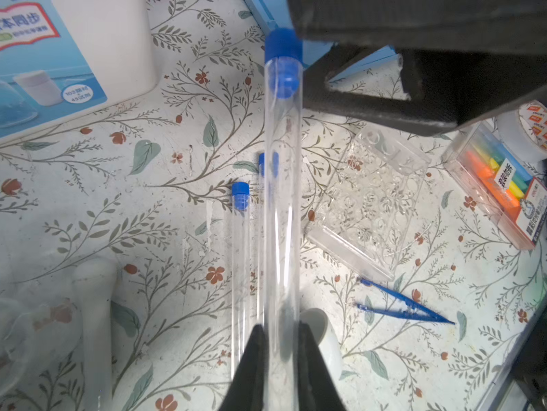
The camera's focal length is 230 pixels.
Pixel (451, 266) has a depth from the camera of 25 centimetres.
From the viewpoint of this photo, pixel (412, 232) is 25 centimetres away.
From where the picture was taken, pixel (59, 226) is about 18 centimetres away.
Seen from the camera, pixel (129, 102) lies at a depth of 21 centimetres.
